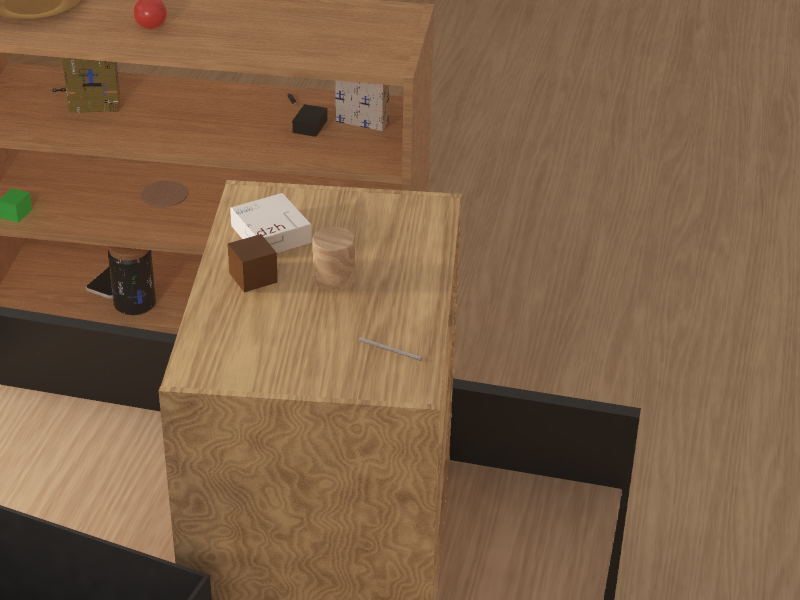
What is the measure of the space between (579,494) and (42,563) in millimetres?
739

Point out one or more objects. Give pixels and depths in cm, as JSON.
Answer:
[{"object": "cube", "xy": [252, 263], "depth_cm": 178.3}, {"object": "box", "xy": [272, 222], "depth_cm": 186.5}]

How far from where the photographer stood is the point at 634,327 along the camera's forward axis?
401.6cm

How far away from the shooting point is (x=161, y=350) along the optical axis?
7.354 feet

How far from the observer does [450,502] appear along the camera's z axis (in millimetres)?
2170

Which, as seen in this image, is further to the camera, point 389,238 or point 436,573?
point 436,573

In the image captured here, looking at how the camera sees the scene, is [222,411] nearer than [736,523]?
Yes

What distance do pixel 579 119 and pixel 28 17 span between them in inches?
87.73

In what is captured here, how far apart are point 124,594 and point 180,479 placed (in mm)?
192

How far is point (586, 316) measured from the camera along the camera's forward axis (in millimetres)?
4050

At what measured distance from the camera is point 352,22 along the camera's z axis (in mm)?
3028

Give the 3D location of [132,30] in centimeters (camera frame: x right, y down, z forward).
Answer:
(-50.1, -50.4, 298.8)

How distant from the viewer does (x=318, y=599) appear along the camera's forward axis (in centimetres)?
182.6

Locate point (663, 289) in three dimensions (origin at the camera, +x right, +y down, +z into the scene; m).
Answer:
(0.685, -0.027, 4.148)

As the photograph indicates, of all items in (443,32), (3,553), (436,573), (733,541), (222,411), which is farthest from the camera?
(443,32)

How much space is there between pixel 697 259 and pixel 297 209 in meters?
2.54

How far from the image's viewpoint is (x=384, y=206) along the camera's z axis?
6.384 ft

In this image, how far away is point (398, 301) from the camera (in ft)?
5.88
